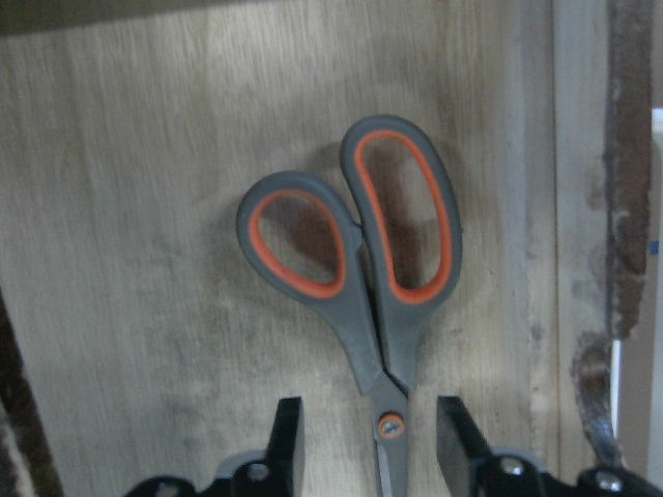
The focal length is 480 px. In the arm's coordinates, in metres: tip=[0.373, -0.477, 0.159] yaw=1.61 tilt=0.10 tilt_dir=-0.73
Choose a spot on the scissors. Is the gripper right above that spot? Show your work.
Scissors: at (380, 349)
Going straight down, the gripper lands at: (369, 378)
Offset right in the image ≈ 0.005 m
Offset up in the image ≈ 0.013 m
Image right, in the arm's axes = (cos(yaw), sin(yaw)) = (cos(1.61), sin(1.61)) = (-0.039, 0.999)
Image up, in the arm's axes = (-sin(yaw), cos(yaw)) = (-0.999, -0.039)
Move = offset right × image right + offset up × image up = 0.005 × (-0.039, 0.999) + 0.013 × (-0.999, -0.039) = (-0.013, 0.004) m
Target = tip + move = (0.373, -0.477) + (-0.013, 0.004) = (0.360, -0.473) m
Distance to move = √((-0.013)² + 0.004²) = 0.014 m
Lined up (within 0.02 m)? 0.014 < 0.02, so yes
